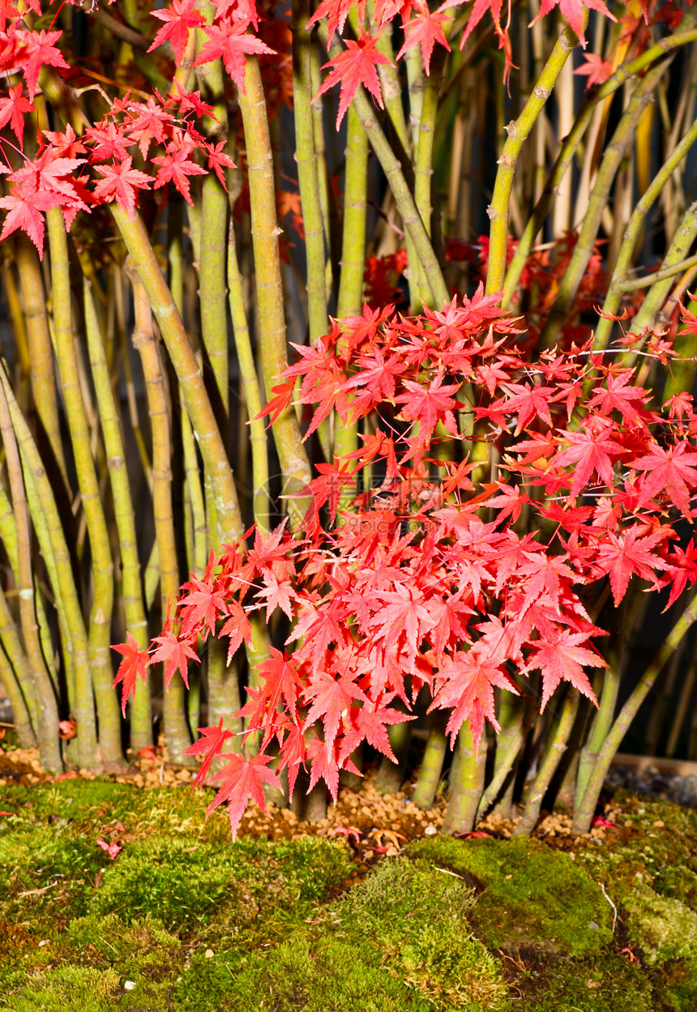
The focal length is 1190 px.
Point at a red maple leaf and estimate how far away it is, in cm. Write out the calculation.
Location: (471, 690)
Opposite edges: (452, 747), (479, 643)
Apparent span = sqrt((479 - 452)^2 + (747 - 643)^2) = 107 px
Real span: about 6.5 cm
Depth = focal length * real span / apparent span = 1190 * 6.5 / 107 = 72.3 cm
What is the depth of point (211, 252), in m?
0.842
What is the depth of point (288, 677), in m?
0.761
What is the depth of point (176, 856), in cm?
88.2
